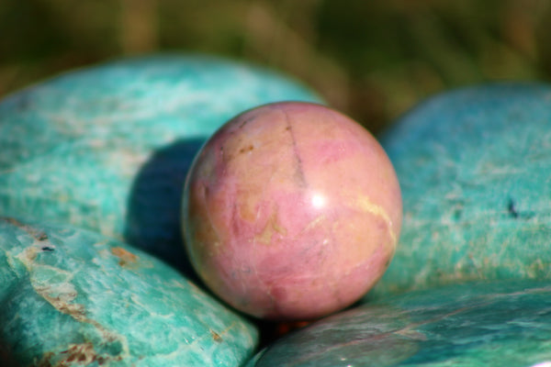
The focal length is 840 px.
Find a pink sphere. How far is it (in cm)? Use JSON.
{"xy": [291, 212], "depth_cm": 14.8}
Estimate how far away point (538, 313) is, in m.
0.14
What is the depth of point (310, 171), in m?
0.15
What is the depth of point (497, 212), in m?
0.17
